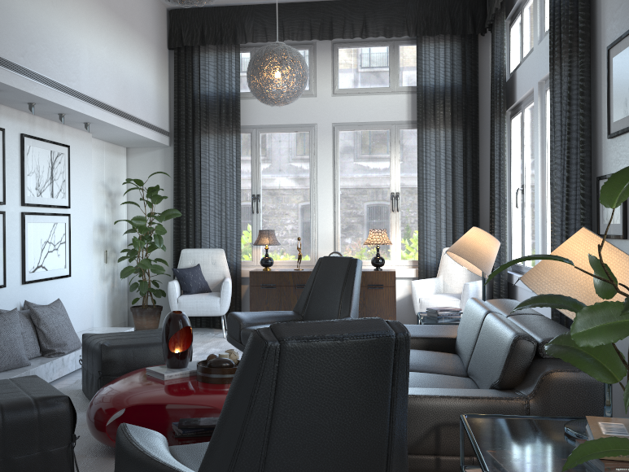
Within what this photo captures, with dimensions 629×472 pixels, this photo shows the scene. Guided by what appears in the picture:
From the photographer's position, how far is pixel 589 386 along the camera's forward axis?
249cm

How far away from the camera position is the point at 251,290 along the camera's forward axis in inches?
273

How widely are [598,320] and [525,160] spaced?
5.07m

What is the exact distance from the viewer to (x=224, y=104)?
24.0ft

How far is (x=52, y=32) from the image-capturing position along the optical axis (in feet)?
15.6

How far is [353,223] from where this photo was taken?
24.1ft

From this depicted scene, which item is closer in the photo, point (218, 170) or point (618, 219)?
point (618, 219)

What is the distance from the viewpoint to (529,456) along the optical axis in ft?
6.48

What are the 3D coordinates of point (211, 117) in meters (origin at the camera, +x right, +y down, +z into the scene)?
(-1.05, -1.21, 7.31)

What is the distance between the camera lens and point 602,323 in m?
1.27

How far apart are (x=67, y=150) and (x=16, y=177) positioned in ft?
2.83

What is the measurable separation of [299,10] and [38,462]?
5.53 metres

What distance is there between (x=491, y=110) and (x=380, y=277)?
1.90 m

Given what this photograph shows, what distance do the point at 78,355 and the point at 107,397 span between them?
208 cm

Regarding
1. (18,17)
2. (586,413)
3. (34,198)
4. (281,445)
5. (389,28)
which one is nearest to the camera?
(281,445)

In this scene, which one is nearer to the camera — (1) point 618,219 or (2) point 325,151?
(1) point 618,219

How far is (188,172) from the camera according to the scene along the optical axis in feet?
24.2

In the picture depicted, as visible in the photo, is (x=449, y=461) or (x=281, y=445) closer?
(x=281, y=445)

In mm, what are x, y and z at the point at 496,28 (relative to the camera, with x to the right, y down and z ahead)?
(1632, -1866, 6542)

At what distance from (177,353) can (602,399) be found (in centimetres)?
194

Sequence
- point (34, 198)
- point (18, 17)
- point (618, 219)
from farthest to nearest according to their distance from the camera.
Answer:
point (34, 198)
point (18, 17)
point (618, 219)

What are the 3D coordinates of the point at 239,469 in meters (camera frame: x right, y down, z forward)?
(-0.17, 0.52, 1.60)

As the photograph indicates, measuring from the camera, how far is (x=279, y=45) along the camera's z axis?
18.9 ft
